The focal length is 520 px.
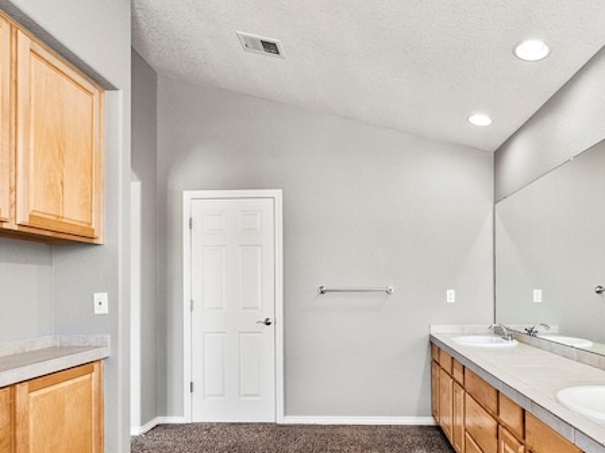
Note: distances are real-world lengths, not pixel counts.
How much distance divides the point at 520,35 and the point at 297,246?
249 cm

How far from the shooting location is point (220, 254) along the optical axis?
175 inches

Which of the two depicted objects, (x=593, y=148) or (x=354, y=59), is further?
(x=354, y=59)

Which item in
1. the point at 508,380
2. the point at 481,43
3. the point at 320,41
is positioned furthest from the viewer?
the point at 320,41

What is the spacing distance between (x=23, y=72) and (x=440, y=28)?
193cm

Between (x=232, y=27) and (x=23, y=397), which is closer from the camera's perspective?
(x=23, y=397)

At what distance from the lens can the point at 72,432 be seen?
8.41 ft

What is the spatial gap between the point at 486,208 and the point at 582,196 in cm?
166

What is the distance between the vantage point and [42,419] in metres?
2.34

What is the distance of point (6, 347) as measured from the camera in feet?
8.56

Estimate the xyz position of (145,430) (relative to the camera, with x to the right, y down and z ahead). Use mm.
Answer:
(-1237, 1619, 4120)

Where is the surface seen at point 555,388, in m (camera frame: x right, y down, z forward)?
(1.02, 0.66, 2.00)

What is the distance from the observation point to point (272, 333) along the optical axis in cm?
436

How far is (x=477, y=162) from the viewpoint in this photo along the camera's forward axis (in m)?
4.35

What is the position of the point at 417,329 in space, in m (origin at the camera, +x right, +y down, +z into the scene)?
(0.98, 0.87, 4.27)

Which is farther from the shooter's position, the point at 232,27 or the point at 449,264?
the point at 449,264

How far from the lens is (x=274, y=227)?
4.41 metres

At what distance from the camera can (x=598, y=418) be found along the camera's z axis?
59.3 inches

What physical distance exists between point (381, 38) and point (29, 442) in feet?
8.53

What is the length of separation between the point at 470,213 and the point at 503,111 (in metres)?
1.13

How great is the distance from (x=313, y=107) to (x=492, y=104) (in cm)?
156

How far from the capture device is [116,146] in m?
3.00

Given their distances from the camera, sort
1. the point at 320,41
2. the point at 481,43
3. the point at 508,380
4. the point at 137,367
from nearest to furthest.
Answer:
the point at 508,380 → the point at 481,43 → the point at 320,41 → the point at 137,367
